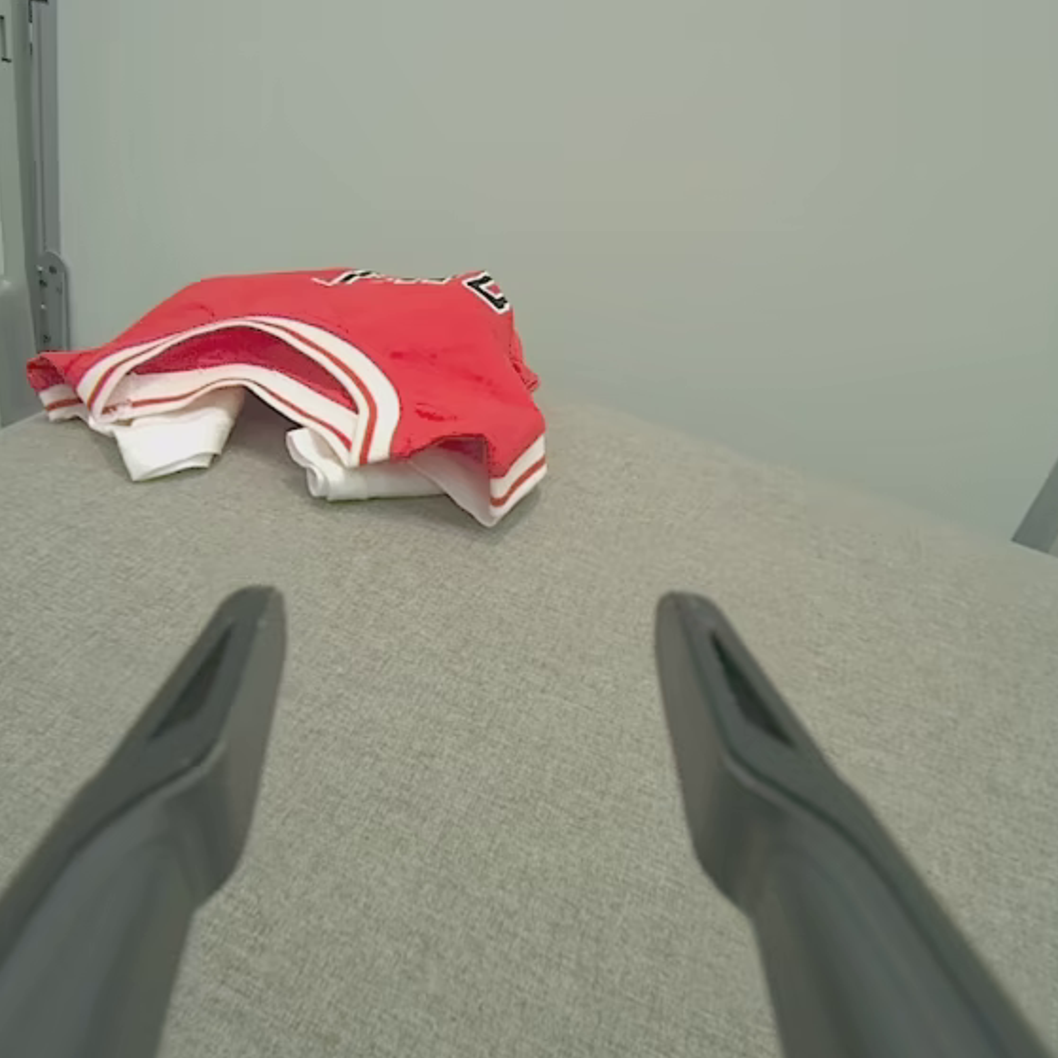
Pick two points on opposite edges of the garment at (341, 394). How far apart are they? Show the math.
Physical span ≈ 23.2 cm
Edge pixels: (32, 385), (532, 400)
Span in the image = sqrt((532 - 32)^2 + (400 - 385)^2) = 500 px
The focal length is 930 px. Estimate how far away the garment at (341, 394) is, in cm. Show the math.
Distance from the camera = focal length * physical span / span in the image = 930 * 23.2 / 500 = 43.2 cm
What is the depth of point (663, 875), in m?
0.253
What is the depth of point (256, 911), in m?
0.231
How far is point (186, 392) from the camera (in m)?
0.411
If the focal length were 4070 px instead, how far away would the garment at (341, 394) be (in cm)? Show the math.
Distance from the camera = focal length * physical span / span in the image = 4070 * 23.2 / 500 = 188.8 cm
